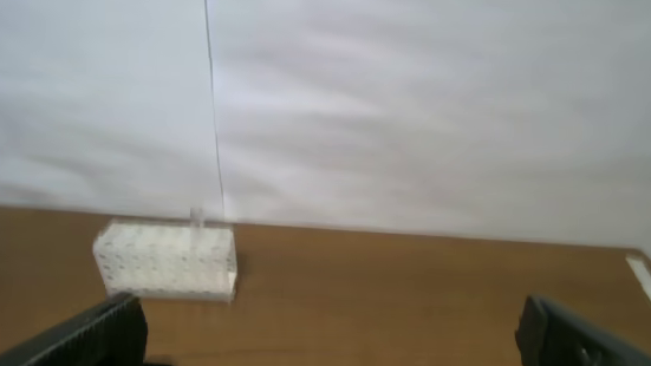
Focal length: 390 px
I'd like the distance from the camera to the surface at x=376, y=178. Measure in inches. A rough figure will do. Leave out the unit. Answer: 26
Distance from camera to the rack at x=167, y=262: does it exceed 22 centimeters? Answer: yep
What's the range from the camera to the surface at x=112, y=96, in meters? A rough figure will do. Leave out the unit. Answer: 0.61
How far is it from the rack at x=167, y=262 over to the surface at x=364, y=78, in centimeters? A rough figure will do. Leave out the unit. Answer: 38
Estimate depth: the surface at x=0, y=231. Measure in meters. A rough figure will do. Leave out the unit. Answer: 0.67
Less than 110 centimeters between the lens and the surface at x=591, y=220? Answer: yep
